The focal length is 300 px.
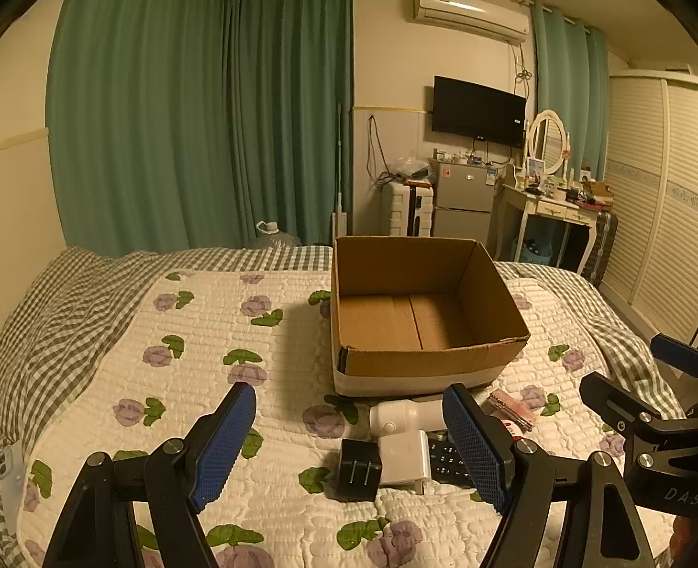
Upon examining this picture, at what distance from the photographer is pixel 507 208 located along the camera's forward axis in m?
1.950

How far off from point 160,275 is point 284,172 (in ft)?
5.906

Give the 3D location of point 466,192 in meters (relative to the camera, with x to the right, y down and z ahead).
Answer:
(0.747, -0.596, 1.715)

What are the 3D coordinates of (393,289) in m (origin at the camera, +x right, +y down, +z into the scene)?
(0.069, 0.009, 0.460)

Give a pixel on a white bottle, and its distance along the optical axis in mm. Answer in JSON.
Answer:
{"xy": [406, 415], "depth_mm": 269}

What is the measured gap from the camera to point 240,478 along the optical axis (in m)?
0.226

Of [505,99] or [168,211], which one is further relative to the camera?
[505,99]

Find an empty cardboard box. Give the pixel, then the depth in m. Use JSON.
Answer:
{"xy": [426, 360], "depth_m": 0.273}

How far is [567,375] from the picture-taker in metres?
0.341

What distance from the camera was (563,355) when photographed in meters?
0.371

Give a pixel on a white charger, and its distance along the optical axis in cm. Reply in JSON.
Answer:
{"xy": [404, 463], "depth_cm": 23.6}

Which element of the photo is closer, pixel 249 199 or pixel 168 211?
pixel 168 211

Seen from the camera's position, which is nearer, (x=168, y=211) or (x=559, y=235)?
(x=168, y=211)

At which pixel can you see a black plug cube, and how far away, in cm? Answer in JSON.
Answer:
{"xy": [359, 470], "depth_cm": 21.4}

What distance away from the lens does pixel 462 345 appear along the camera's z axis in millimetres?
401

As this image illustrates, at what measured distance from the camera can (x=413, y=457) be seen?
237 millimetres

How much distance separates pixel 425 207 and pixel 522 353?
4.894 ft

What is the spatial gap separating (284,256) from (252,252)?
0.084 m

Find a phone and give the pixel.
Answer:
(9, 465)

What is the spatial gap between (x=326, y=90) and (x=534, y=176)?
5.360 ft

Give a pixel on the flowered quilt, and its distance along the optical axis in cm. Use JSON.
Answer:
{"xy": [191, 365], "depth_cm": 34.3}

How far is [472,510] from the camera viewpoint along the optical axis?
0.567ft

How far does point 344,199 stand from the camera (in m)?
2.203
